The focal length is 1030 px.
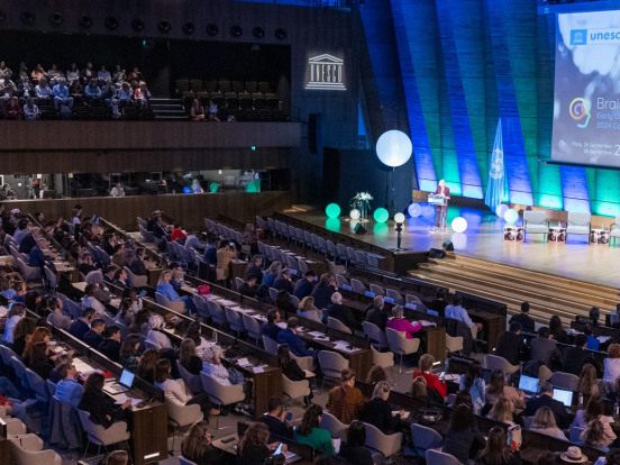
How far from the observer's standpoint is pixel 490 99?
26.5m

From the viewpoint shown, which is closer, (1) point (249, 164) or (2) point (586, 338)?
(2) point (586, 338)

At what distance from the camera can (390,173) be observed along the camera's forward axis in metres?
26.1

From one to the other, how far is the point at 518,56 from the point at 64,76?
1167 cm

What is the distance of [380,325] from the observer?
13759 millimetres

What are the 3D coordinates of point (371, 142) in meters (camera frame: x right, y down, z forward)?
(1.84, -2.71, 30.75)

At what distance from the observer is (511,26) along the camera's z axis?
24.5 metres

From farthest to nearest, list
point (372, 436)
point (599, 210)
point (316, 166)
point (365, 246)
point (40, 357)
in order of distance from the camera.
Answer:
point (316, 166)
point (599, 210)
point (365, 246)
point (40, 357)
point (372, 436)

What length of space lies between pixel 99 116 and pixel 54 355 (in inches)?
605

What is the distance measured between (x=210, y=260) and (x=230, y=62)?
13.2 metres

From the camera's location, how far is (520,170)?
1034 inches

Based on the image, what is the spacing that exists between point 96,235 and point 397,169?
8.35m

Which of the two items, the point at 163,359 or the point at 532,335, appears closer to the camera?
the point at 163,359

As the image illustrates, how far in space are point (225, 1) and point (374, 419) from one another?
66.2 feet

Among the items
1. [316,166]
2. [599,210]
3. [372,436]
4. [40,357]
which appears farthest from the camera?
[316,166]

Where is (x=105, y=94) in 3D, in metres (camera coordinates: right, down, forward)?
(-5.20, -3.52, 26.99)

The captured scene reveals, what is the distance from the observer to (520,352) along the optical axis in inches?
488

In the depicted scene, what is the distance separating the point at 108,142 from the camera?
26.4 m

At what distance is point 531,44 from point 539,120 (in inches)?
74.7

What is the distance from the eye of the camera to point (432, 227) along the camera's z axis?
24.0 metres

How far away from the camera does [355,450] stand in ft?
26.7

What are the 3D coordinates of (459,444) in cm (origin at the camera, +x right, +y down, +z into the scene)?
(122, 173, 832)

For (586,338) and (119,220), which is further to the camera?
(119,220)
